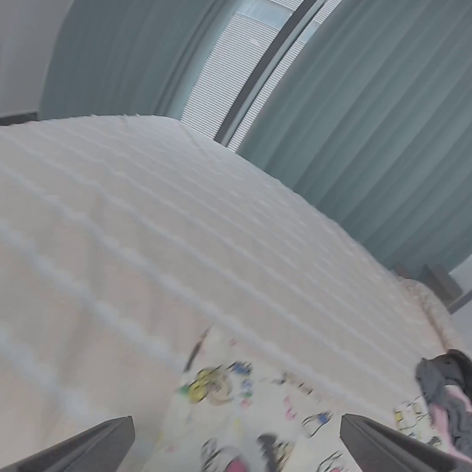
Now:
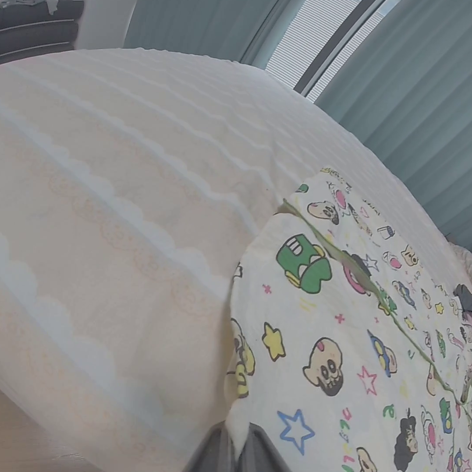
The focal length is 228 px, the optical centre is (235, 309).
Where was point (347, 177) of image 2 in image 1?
[253, 294]
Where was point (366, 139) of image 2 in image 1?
[297, 181]
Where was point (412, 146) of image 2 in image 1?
[347, 181]
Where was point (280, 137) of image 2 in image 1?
[116, 280]
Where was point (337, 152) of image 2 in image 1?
[245, 237]
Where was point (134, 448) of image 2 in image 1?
out of view
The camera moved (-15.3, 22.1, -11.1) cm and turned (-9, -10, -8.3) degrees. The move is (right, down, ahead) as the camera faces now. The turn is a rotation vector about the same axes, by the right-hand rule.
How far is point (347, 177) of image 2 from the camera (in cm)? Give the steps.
In image 1: (253, 294)
Lens distortion: too large to triangulate
Depth ~ 41.3 cm
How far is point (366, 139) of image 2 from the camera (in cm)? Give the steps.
In image 1: (297, 181)
Lens distortion: too large to triangulate
Depth ~ 108.4 cm
